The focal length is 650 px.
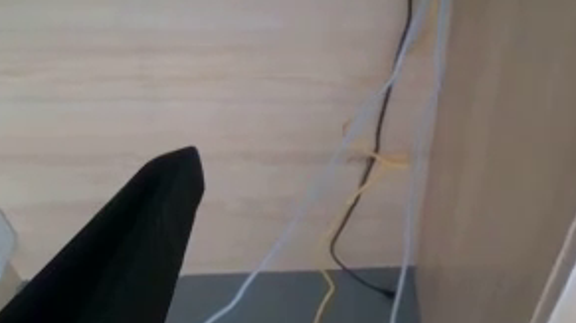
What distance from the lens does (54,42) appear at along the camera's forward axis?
0.916 metres

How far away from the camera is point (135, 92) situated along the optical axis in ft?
3.170

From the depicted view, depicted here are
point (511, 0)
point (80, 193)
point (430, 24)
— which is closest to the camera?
point (511, 0)

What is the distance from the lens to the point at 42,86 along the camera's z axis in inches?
38.15

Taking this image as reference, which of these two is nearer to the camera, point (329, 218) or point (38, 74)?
point (38, 74)

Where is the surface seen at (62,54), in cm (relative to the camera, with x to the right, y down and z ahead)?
(-28.4, -13.5, 92.8)

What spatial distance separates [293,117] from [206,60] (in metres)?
0.148

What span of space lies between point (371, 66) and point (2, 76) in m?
0.488

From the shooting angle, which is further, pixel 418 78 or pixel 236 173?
pixel 236 173

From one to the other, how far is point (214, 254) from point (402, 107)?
0.478 m

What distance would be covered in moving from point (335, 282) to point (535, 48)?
79.5cm

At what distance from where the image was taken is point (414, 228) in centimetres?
113.0

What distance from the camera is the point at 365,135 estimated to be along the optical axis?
98.9cm

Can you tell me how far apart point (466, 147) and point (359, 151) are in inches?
11.61

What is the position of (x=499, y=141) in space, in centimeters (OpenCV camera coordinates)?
(19.8, -1.7, 59.0)

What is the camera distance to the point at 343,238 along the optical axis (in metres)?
1.169

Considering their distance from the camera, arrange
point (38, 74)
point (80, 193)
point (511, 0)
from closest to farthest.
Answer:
point (511, 0)
point (38, 74)
point (80, 193)

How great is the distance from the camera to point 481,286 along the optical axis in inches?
26.34

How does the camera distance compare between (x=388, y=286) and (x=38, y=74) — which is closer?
(x=38, y=74)

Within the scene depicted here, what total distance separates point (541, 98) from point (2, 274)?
1026 millimetres

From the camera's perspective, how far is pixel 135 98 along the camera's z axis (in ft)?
3.189

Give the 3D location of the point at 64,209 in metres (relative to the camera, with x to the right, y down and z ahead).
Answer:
(-0.354, 0.082, 1.150)

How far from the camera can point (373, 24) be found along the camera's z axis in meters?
0.852
